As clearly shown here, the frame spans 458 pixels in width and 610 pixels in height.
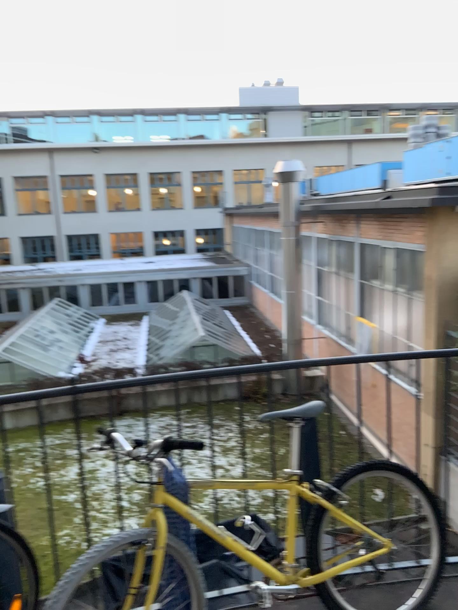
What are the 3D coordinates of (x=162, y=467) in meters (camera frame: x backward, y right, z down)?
(-1.79, -0.23, 0.59)

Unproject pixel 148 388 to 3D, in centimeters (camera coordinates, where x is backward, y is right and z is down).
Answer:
(-196, -31, 35)

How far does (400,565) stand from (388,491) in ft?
1.04

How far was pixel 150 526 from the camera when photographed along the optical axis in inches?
69.4

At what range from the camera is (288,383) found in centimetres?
211

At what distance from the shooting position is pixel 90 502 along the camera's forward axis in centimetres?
197

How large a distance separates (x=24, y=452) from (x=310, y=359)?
116cm

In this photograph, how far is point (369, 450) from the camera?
84.5 inches

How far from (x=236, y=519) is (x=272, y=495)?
17cm

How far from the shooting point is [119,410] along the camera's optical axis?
1.94 metres

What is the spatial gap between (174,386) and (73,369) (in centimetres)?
39

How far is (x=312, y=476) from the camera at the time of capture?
2039 millimetres

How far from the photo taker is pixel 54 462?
1.89 metres

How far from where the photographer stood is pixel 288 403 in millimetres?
2100

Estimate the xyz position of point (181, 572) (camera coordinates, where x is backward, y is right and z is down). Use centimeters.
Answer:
(-189, -17, 102)

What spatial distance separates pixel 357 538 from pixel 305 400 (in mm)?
562

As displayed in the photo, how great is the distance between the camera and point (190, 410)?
2.02 meters
